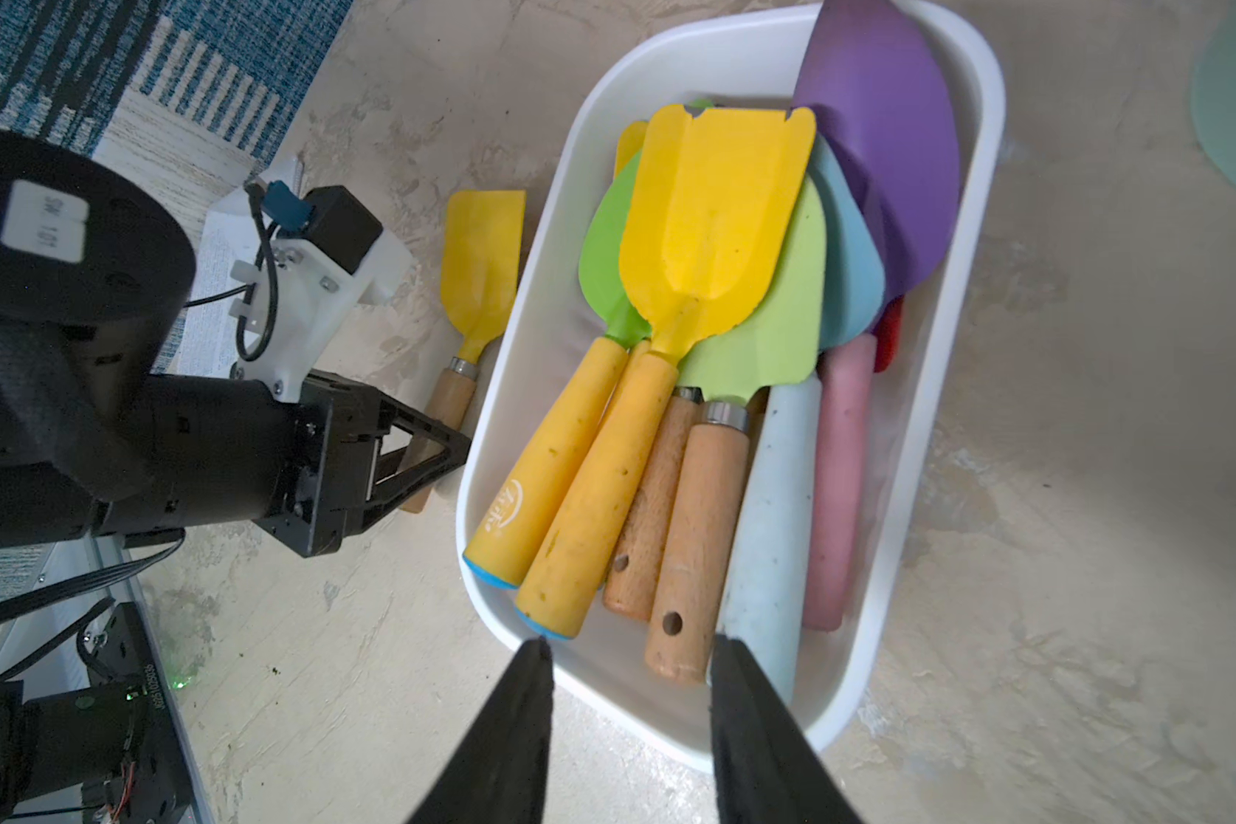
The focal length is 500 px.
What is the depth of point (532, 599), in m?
0.17
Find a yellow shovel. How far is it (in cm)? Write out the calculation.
Pixel: (485, 213)
Opposite edges: (462, 421), (488, 191)
Size in pixels = √((488 - 462)² + (421 - 191)²) = 231 px
Real size ≈ 13.6 cm
Depth = focal length × real size / size in pixels = 500 × 13.6 / 231 = 29.4 cm
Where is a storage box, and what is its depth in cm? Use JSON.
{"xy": [732, 62], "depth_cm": 21.3}
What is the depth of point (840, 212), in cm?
17.9
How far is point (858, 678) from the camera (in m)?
0.14
